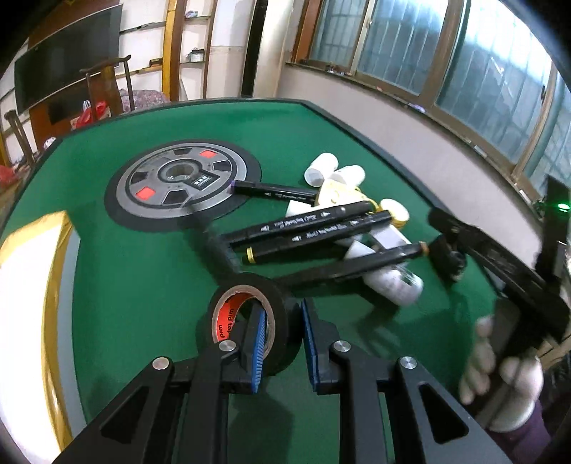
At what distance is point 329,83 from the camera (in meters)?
1.290

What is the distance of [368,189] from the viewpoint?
0.328m

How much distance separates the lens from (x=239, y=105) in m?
0.534

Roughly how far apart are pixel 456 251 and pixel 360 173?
17.5 centimetres

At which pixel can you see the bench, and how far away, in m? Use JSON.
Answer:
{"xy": [143, 271], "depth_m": 0.175}

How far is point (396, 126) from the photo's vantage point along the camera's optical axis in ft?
3.248

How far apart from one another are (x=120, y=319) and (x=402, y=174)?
503 mm

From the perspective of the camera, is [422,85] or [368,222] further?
[422,85]

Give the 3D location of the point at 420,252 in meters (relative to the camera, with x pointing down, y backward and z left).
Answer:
(0.006, -0.182, -0.134)

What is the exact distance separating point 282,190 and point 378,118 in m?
1.218

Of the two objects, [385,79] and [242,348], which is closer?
[242,348]

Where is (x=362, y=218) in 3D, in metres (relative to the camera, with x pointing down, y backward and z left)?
(-0.026, -0.199, -0.077)

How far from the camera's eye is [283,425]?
11.6cm

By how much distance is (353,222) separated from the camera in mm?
198

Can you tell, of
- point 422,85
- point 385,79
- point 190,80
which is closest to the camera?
point 422,85

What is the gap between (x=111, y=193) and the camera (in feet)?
0.760

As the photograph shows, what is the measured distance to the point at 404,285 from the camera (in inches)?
6.95

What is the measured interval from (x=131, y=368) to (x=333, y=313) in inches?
6.92
